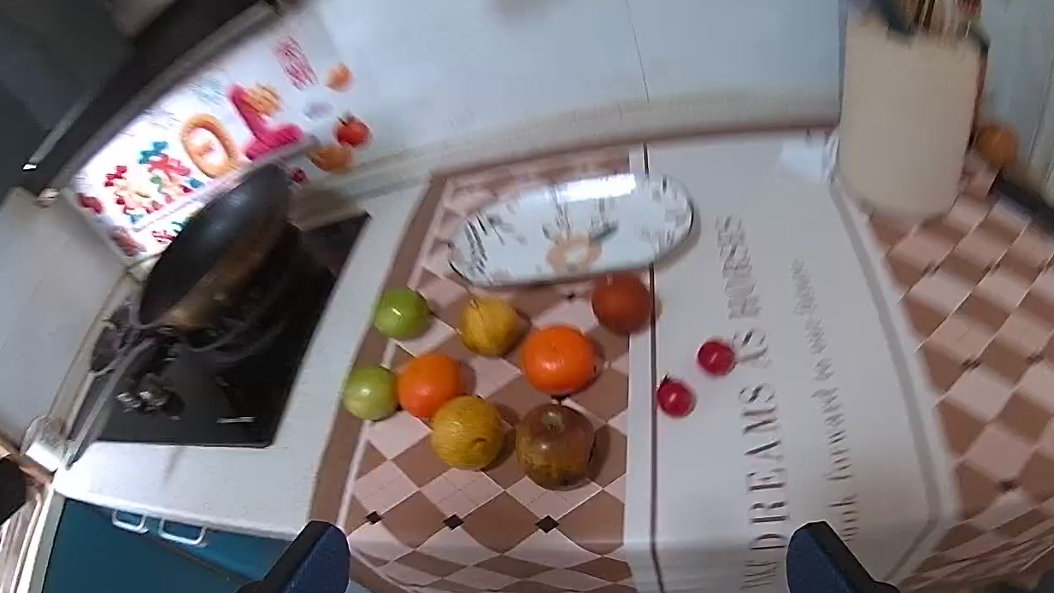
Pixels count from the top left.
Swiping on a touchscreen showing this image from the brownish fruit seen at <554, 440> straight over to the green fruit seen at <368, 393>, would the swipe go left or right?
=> Left.
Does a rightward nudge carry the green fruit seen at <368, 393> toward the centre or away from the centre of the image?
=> Toward the centre.
